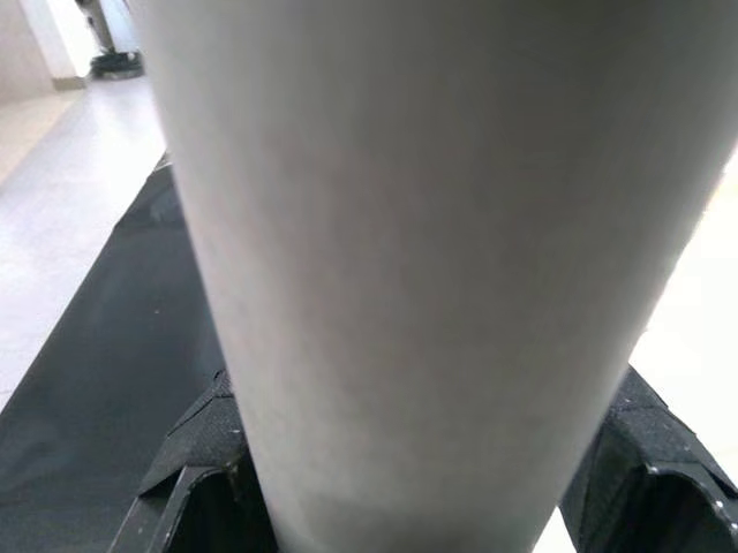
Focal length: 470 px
Guess how far the spot at (670, 449) is from the lens.
(a) 60 mm
(b) 32 mm
(c) 17 mm
Answer: a
Measure how much further back the spot at (250, 524) is relative to the spot at (346, 74).
(a) 16 mm
(b) 31 mm
(c) 9 mm
Answer: b
what depth is the spot at (264, 531) at
(a) 66 mm
(b) 35 mm
(c) 18 mm
(d) 10 mm
Answer: a
Depth estimate for the spot at (13, 490), please.
(a) 435 mm
(b) 282 mm
(c) 118 mm
(d) 182 mm
Answer: d
The spot at (172, 486) further away than the spot at (53, 536)?
(a) Yes
(b) No
Answer: b
How far from the spot at (172, 486) is the spot at (250, 524)? No need to be exact.
Answer: 12 mm
Estimate how far the spot at (53, 536) lies from the spot at (13, 490) in the physical scene.
(a) 30 mm
(b) 9 mm
(c) 16 mm
(d) 5 mm
Answer: a
How far is the spot at (264, 531) from the spot at (670, 449)?
(a) 26 mm
(b) 82 mm
(c) 38 mm
(d) 56 mm
Answer: d
